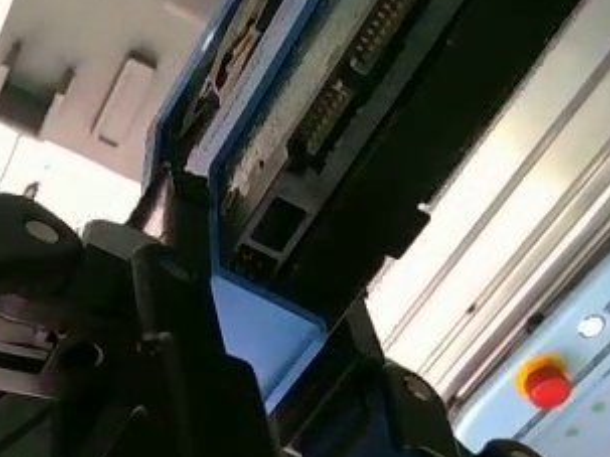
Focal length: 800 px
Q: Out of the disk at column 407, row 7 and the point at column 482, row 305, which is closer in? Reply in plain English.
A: The disk at column 407, row 7, it seems.
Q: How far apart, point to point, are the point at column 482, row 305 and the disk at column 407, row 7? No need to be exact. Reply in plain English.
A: That's roughly 50 centimeters.
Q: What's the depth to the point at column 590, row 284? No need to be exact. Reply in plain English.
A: Around 55 centimeters.
